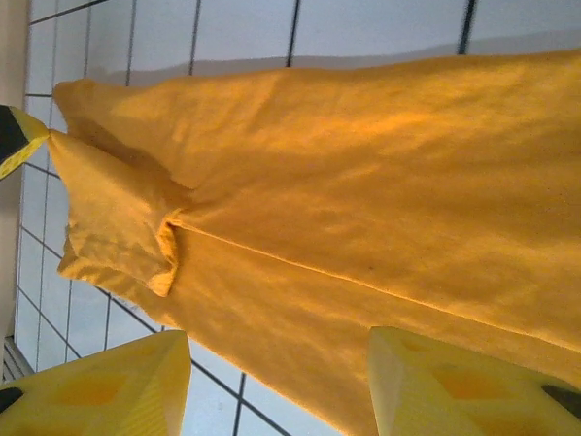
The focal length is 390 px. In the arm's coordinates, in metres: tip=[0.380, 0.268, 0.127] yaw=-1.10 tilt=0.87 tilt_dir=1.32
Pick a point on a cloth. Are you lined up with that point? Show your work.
Cloth: at (280, 213)
Where the gripper would land, going straight down: (433, 292)
Offset right in the image ≈ -0.086 m
Offset up in the image ≈ 0.039 m
Image right, in the arm's axes = (cos(yaw), sin(yaw)) = (cos(-1.10), sin(-1.10)) = (0.454, -0.891)
Image up, in the arm's axes = (-sin(yaw), cos(yaw)) = (0.891, 0.454)
Move = offset right × image right + offset up × image up = -0.086 × (0.454, -0.891) + 0.039 × (0.891, 0.454) = (-0.004, 0.094) m
New position = tip + move = (0.380, 0.268) + (-0.004, 0.094) = (0.376, 0.362) m
Length of the move = √((-0.004)² + 0.094²) = 0.094 m
Lined up (within 0.02 m)? 0.094 ≥ 0.02, so no
